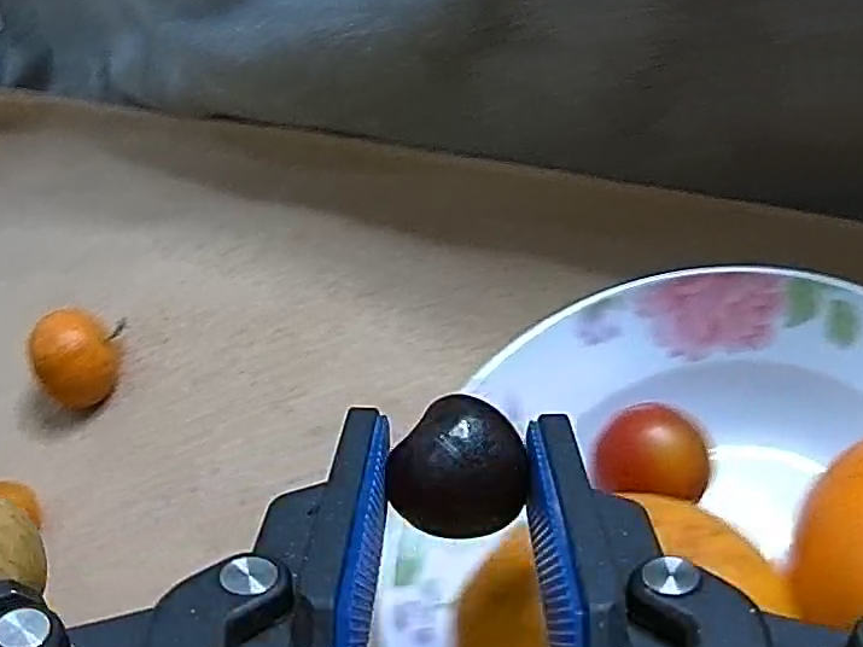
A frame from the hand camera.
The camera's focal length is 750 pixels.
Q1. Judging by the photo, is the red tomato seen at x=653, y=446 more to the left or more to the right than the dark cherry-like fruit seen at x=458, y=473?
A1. Right

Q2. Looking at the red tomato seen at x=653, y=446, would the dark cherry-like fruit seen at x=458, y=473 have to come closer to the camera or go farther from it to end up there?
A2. Farther

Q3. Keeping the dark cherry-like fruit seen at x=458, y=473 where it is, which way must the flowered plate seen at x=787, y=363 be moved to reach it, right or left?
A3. Left

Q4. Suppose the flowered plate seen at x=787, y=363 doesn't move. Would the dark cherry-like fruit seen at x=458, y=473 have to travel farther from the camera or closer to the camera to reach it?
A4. Farther

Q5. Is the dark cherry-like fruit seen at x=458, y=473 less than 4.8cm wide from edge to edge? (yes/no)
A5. Yes

